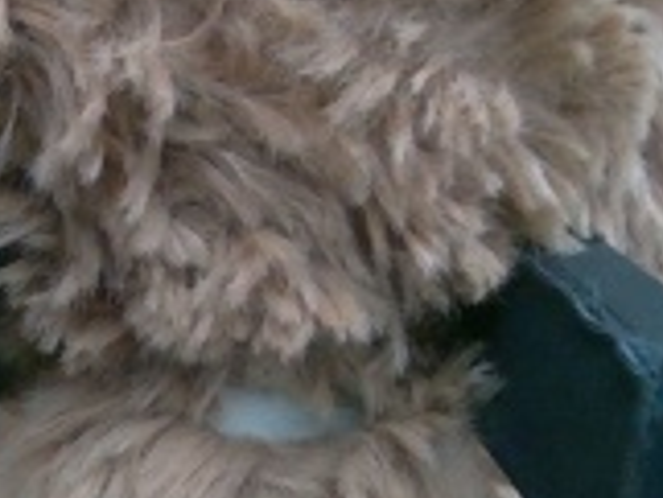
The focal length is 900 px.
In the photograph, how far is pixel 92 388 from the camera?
0.311 feet

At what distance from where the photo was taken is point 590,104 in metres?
0.092

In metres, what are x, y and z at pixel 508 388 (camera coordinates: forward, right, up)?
(0.096, 0.018, -0.014)

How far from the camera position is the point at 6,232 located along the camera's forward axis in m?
0.087

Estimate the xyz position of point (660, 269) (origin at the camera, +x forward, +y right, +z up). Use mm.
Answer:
(110, 37, -2)

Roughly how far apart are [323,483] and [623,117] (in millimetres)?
46

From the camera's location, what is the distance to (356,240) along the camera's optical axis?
0.294ft

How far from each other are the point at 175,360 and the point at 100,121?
0.027m

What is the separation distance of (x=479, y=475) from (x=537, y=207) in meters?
0.029

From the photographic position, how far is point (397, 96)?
8.6 cm

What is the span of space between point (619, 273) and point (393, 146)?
0.085ft

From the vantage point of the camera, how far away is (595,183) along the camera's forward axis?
9.5 cm

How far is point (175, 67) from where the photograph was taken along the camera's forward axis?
0.270ft

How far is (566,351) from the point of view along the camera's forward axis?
3.43 inches

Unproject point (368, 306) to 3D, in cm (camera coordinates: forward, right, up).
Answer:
(9.1, 0.3, -0.6)

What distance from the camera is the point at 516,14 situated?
0.286 feet
